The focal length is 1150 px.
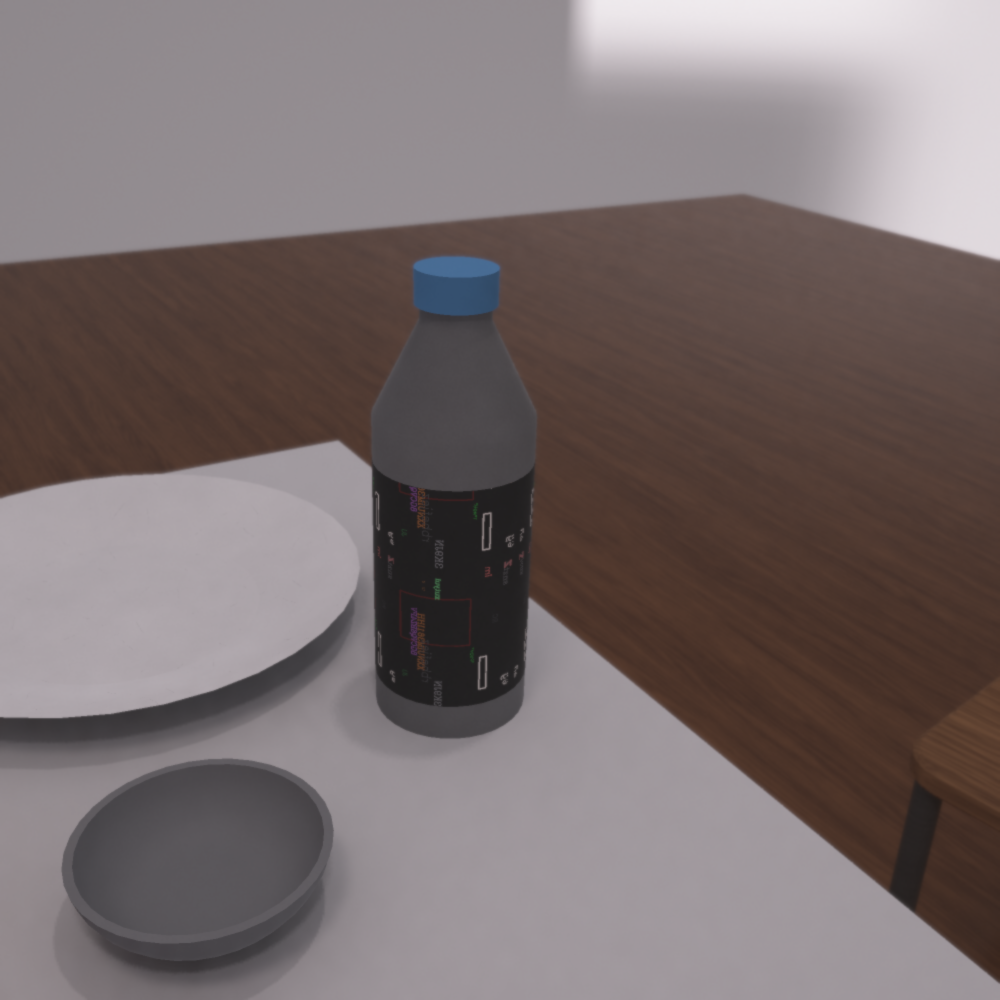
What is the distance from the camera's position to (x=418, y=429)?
0.395 metres

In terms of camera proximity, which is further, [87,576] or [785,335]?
[785,335]

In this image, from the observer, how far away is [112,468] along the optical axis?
8.828 ft

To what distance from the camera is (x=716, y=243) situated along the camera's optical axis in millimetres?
5052

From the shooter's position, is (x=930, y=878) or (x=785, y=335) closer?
(x=930, y=878)

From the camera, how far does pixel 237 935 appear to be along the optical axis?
0.324 meters

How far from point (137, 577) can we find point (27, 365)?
10.023 feet

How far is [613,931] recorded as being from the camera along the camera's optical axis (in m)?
0.360

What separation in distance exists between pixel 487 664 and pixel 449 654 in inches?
0.64

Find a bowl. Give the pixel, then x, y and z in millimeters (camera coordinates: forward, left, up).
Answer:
[198,858], at (377, 99, -118)

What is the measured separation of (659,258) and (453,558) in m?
4.522

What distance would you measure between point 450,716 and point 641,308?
374.5cm

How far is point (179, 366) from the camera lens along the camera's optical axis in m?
3.356

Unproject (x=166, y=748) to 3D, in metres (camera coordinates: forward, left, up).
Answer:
(0.435, 0.126, -0.094)

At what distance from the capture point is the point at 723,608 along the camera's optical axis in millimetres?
2195

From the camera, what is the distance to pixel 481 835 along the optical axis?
1.304 feet

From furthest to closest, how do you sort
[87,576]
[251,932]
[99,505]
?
[99,505] → [87,576] → [251,932]

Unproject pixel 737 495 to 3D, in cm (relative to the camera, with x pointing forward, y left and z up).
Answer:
(266.4, -55.1, 1.0)
